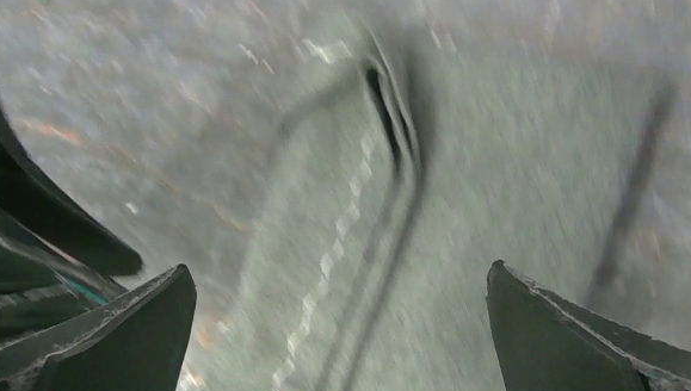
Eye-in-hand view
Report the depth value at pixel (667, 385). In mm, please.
66
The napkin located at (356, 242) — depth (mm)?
270
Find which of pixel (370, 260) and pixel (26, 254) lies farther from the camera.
pixel (370, 260)
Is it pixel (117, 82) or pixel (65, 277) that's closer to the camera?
pixel (65, 277)
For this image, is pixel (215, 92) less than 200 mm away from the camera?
no
